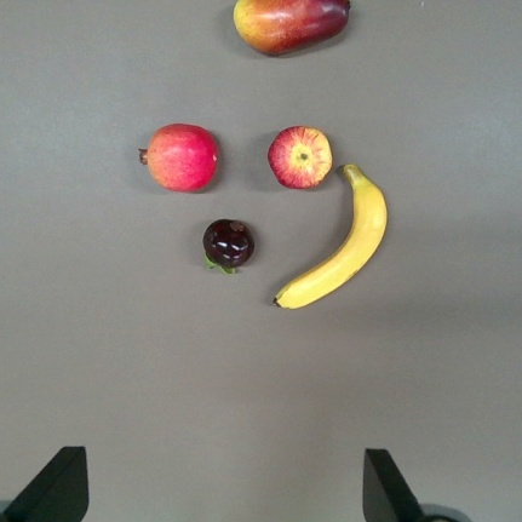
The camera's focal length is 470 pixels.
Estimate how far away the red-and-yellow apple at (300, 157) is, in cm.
50.7
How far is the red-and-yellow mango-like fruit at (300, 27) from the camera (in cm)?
50.5
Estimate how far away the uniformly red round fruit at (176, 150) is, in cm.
50.3
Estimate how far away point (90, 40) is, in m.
0.541
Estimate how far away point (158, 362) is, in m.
0.639
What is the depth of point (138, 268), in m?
0.607
